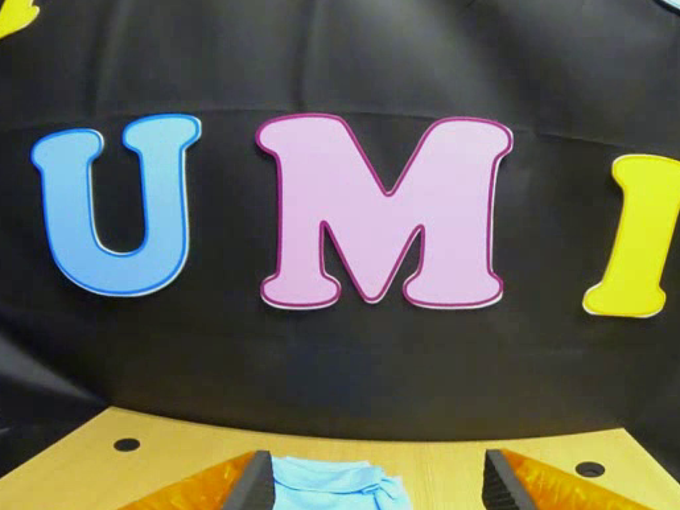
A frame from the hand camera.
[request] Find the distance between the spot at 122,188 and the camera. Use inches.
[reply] 24.3 in.
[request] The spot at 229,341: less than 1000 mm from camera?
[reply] yes
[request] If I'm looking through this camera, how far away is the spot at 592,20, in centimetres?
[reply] I'd say 49.6 cm.
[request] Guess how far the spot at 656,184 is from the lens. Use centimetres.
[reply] The depth is 53.1 cm.
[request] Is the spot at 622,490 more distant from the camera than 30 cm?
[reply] yes
